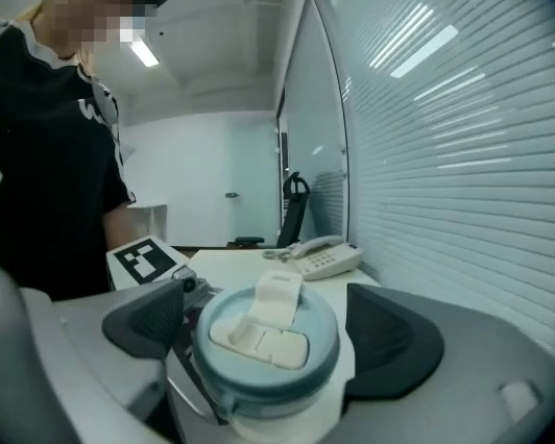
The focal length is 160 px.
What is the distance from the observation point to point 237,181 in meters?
2.44

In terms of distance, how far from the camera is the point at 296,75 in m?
1.01

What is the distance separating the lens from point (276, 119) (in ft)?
7.47

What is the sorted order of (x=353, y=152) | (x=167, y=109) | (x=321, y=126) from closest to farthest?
(x=353, y=152)
(x=321, y=126)
(x=167, y=109)

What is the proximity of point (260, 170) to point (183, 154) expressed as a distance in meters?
1.39

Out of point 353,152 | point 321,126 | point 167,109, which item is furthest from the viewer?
point 167,109

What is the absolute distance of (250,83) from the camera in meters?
2.17

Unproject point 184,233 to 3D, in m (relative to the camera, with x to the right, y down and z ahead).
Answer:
(-1.643, 0.238, 2.502)

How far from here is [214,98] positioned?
2158mm

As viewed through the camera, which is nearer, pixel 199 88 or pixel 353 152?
pixel 353 152

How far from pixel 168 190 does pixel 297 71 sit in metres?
2.61

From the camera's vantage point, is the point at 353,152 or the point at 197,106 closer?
the point at 353,152

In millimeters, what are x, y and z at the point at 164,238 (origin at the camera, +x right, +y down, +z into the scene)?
(-2069, 336, 2474)

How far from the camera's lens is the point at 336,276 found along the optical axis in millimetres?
469

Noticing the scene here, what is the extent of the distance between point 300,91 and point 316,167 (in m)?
0.68

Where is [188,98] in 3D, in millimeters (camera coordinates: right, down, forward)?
(-1601, -2254, 2090)

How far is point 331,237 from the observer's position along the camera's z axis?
0.58m

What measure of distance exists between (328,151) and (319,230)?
46.7 centimetres

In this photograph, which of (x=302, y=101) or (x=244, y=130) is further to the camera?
(x=244, y=130)

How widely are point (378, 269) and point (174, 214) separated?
2.90 metres

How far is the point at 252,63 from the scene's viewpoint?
1.93 meters

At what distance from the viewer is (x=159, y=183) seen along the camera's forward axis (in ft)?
7.53

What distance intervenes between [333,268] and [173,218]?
281.5cm
